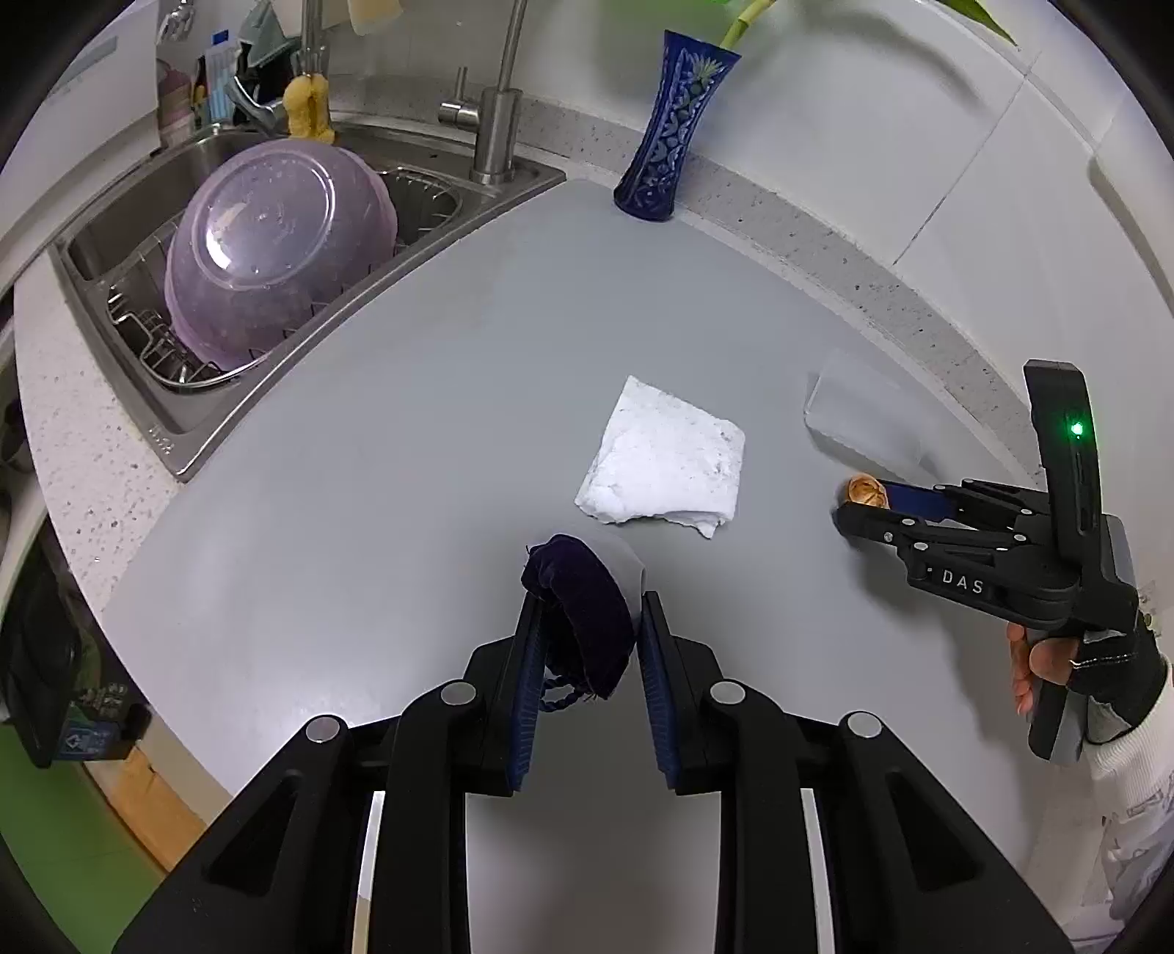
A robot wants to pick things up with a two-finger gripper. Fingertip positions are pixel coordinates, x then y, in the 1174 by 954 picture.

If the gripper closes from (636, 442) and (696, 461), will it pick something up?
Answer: No

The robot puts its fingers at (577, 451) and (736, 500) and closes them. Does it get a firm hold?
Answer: Yes

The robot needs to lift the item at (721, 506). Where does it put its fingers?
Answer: [[588, 415], [737, 527]]

